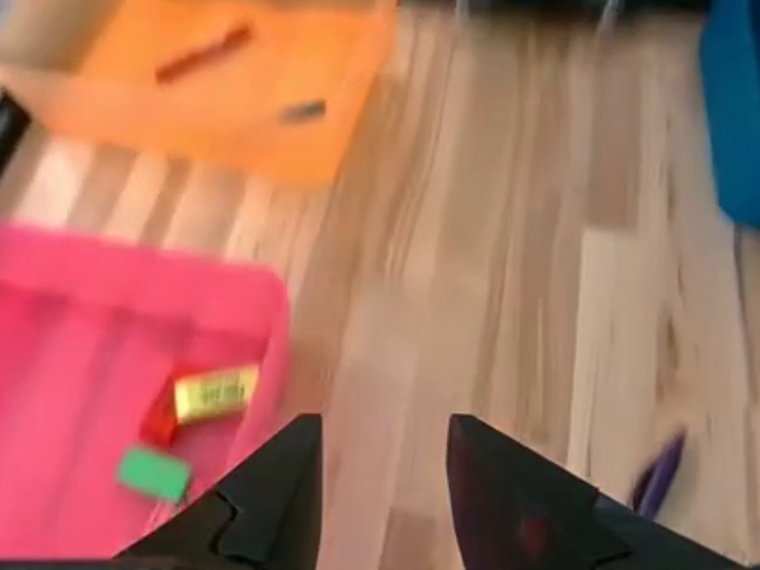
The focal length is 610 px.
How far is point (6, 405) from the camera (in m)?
0.37
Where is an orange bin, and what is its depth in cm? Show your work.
Pixel: (77, 54)
Endpoints: (10, 92), (367, 92)
Span in the image = 367 - 10 = 357 px
Physical span ≈ 25.8 cm
Depth = focal length · physical span / span in the image = 610 · 25.8 / 357 = 44.1 cm
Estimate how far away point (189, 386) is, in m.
0.35
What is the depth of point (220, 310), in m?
0.37
